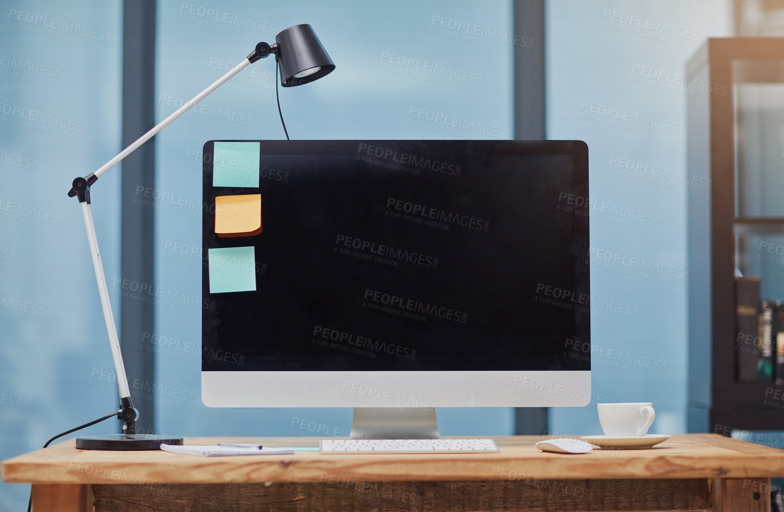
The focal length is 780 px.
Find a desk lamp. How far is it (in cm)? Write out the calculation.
Position in the image: (295, 71)
Endpoints: (78, 444), (288, 28)
Size in pixels = sqrt((288 - 78)**2 + (444 - 28)**2) = 466 px
Physical size ~ 83.7 cm
Depth = focal length * physical size / size in pixels = 780 * 83.7 / 466 = 140.1 cm
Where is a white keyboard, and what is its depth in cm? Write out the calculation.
Position in the image: (406, 445)
Endpoints: (318, 445), (497, 447)
Size in pixels = sqrt((497 - 318)**2 + (447 - 445)**2) = 179 px
Physical size ~ 27.5 cm
Depth = focal length * physical size / size in pixels = 780 * 27.5 / 179 = 119.8 cm
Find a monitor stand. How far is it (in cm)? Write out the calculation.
Position in the image: (394, 423)
Endpoints: (351, 423), (437, 423)
Size in pixels = 437 - 351 = 86 px
Physical size ~ 14.5 cm
Depth = focal length * physical size / size in pixels = 780 * 14.5 / 86 = 131.5 cm
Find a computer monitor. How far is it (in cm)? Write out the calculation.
Position in the image: (396, 275)
Endpoints: (205, 278), (587, 275)
Size in pixels = sqrt((587 - 205)**2 + (278 - 275)**2) = 382 px
Physical size ~ 65.1 cm
Depth = focal length * physical size / size in pixels = 780 * 65.1 / 382 = 132.9 cm
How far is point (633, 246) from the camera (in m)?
1.817
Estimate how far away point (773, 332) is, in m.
1.635
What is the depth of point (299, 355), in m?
1.306
